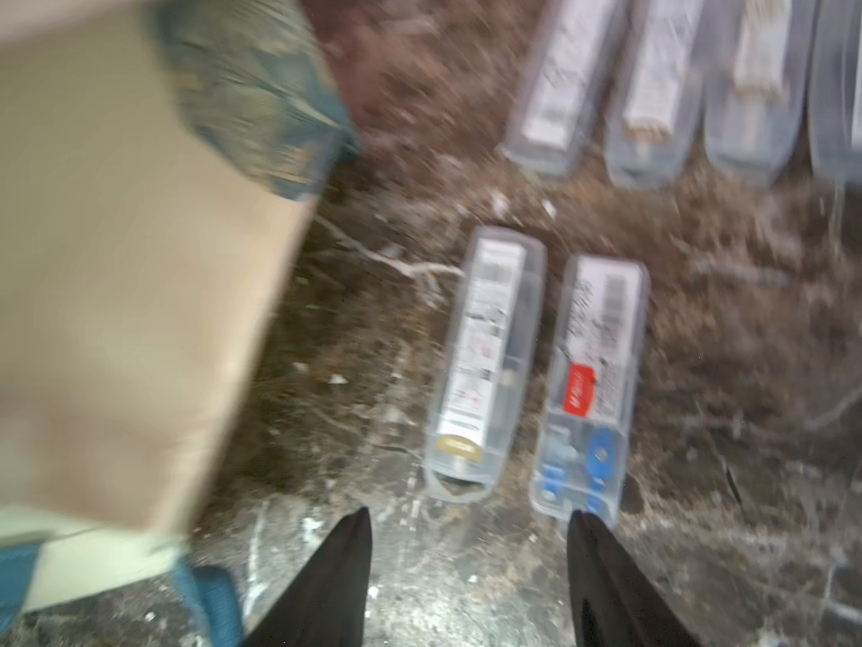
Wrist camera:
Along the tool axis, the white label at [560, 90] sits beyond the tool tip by 7.9 in.
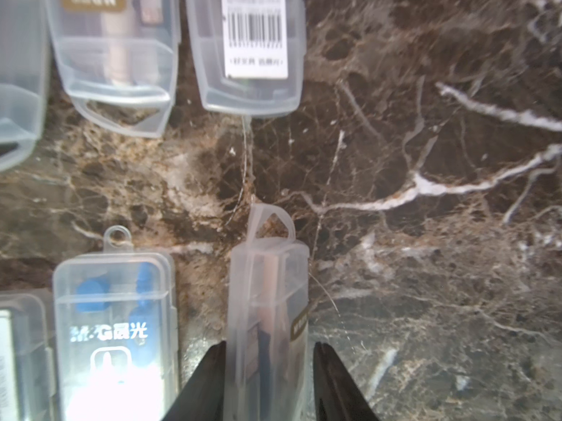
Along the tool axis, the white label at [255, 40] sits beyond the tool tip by 1.9 in.
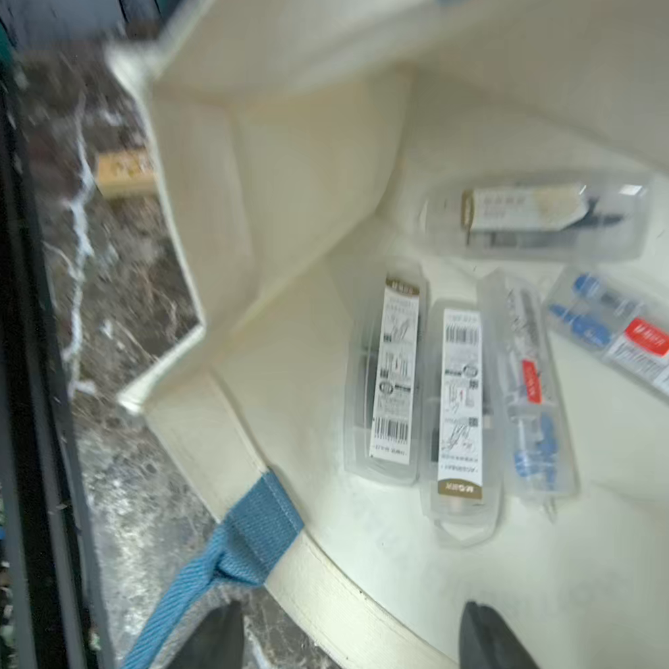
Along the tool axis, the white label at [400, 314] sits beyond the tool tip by 7.6 in.
